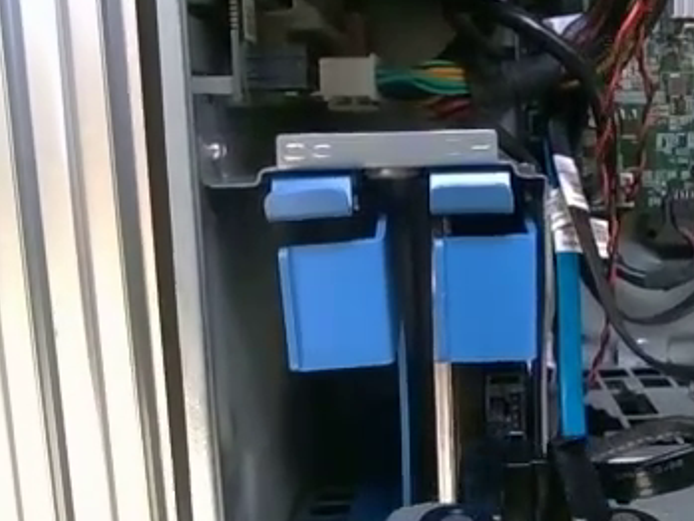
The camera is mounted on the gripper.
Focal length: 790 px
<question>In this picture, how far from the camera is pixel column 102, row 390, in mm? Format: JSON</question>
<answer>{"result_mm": 337}</answer>
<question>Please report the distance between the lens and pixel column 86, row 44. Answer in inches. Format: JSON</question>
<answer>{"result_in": 12.5}</answer>
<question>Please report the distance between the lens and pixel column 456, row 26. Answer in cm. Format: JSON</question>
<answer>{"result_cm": 25.3}</answer>
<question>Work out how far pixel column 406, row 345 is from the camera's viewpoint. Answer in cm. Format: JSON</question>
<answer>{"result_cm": 17.9}</answer>
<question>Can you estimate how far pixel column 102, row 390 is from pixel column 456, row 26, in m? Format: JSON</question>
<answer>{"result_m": 0.203}</answer>
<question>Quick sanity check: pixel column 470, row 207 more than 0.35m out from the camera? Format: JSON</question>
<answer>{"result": false}</answer>
